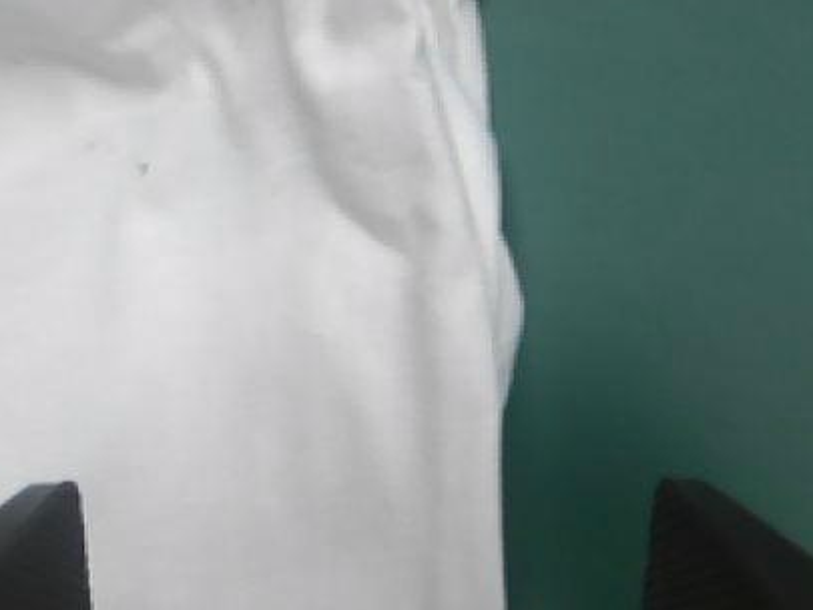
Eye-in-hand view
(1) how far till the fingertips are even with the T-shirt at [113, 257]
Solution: 13.2 centimeters
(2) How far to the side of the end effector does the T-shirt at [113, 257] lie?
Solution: Left 6.1 centimeters
